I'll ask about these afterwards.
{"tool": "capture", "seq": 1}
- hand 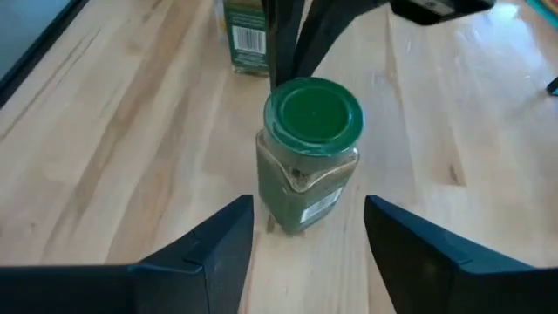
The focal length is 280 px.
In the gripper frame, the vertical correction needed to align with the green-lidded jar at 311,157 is 1.6 centimeters up.
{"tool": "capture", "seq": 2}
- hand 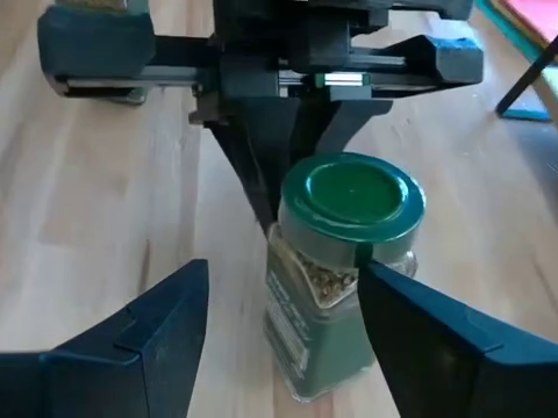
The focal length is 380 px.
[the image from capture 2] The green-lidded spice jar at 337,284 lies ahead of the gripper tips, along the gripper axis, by 0.7 centimeters.
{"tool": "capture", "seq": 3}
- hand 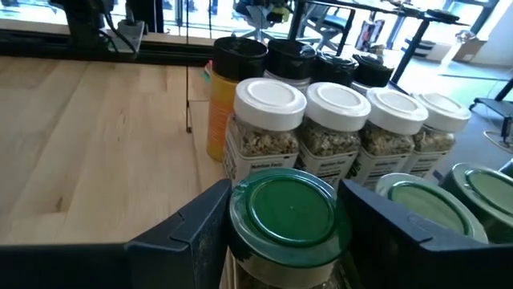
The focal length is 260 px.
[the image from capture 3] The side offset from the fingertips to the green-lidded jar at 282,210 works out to 0.3 centimeters to the left.
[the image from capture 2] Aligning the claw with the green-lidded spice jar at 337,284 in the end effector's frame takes 1.7 centimeters to the right and 0.8 centimeters down.
